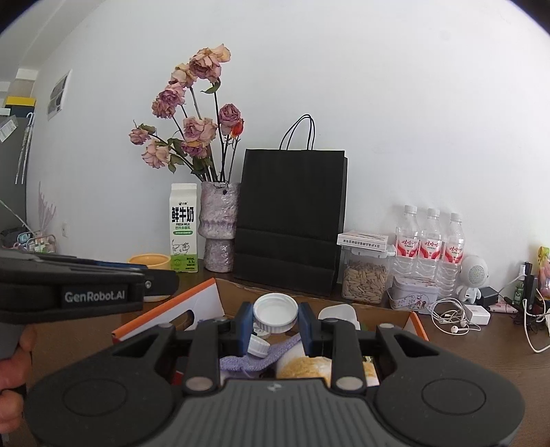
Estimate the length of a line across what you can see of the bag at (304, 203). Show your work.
Actual span ≈ 25.5 cm
Edge pixels: (239, 197), (345, 208)
Apparent span = √((345 − 239)² + (208 − 197)²) = 107 px
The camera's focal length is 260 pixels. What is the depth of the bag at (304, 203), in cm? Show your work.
Distance from the camera = focal length × actual span ÷ apparent span = 260 × 25.5 ÷ 107 = 62.0 cm
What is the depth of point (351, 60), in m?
0.551
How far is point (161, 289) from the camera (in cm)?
12.8
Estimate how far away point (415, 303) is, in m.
0.484
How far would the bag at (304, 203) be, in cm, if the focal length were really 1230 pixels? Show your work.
Distance from the camera = focal length × actual span ÷ apparent span = 1230 × 25.5 ÷ 107 = 293.1 cm
